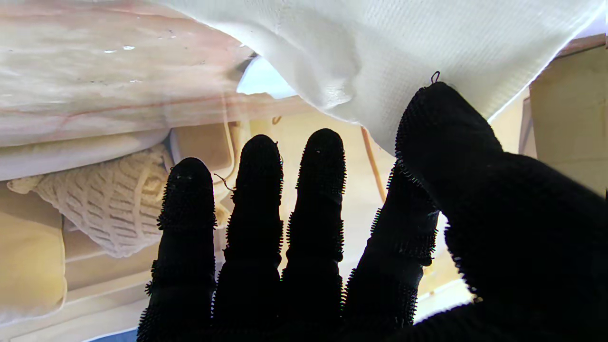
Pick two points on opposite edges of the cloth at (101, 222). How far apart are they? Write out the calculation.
Actual span: about 15.1 cm
Edge pixels: (87, 165), (109, 254)
Span in the image = sqrt((109 - 87)^2 + (254 - 165)^2) = 92 px
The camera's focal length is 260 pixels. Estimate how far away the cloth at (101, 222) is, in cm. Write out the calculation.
Distance = focal length * actual span / span in the image = 260 * 15.1 / 92 = 42.7 cm
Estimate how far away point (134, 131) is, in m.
0.42
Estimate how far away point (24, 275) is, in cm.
34.4
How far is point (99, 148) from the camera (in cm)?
40.5
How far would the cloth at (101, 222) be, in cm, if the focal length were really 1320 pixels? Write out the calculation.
Distance = focal length * actual span / span in the image = 1320 * 15.1 / 92 = 216.7 cm
